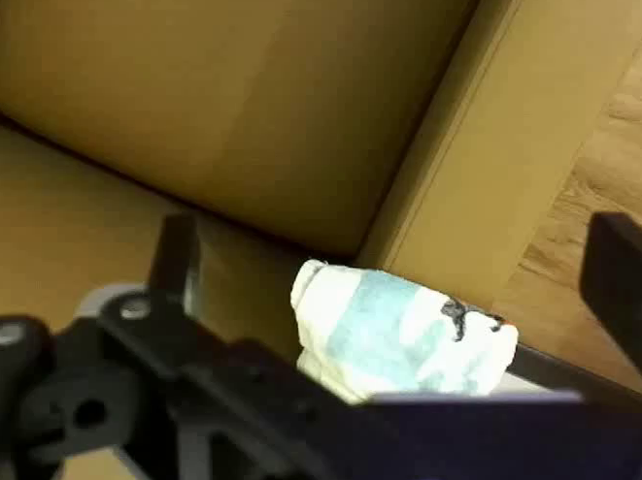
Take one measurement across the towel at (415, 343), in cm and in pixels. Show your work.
Real span ≈ 18.0 cm
Endpoints: (297, 325), (512, 358)
Span in pixels = √((512 − 297)² + (358 − 325)²) = 218 px
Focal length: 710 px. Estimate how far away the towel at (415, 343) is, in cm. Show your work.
Depth = focal length × real span / span in pixels = 710 × 18.0 / 218 = 58.6 cm
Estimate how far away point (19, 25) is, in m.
0.873
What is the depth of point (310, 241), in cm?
92.3
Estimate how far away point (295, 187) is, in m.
0.866
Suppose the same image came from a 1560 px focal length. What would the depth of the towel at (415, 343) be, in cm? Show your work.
Depth = focal length × real span / span in pixels = 1560 × 18.0 / 218 = 128.8 cm
